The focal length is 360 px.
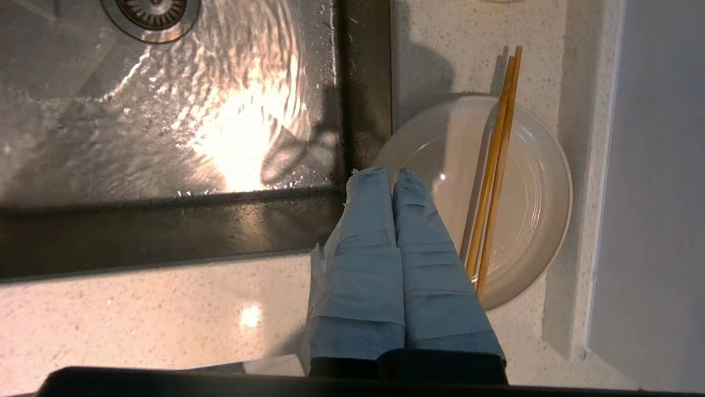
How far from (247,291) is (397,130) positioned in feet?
0.651

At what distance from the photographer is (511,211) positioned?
0.347 meters

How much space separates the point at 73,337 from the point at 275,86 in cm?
36.3

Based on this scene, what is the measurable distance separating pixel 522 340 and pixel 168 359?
364mm

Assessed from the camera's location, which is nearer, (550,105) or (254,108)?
(550,105)

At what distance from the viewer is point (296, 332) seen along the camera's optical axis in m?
0.335

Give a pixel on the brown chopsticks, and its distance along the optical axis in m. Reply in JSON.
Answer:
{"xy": [495, 166], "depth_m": 0.323}

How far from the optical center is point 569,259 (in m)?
0.369

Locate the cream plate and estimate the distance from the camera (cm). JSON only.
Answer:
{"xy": [529, 182], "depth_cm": 34.0}

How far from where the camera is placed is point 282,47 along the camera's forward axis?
0.490 m

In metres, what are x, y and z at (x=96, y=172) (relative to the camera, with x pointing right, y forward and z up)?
(-0.343, 0.467, 0.036)

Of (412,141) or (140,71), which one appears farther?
(140,71)

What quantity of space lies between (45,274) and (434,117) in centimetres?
35.6

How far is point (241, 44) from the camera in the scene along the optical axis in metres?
0.484

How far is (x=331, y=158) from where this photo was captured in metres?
0.513

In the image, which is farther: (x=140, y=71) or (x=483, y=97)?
(x=140, y=71)

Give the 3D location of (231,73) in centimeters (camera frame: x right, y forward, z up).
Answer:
(-17.1, 48.7, 17.4)

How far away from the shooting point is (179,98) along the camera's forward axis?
48.0 centimetres

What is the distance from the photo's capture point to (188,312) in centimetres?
32.2

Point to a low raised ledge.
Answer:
(573,166)
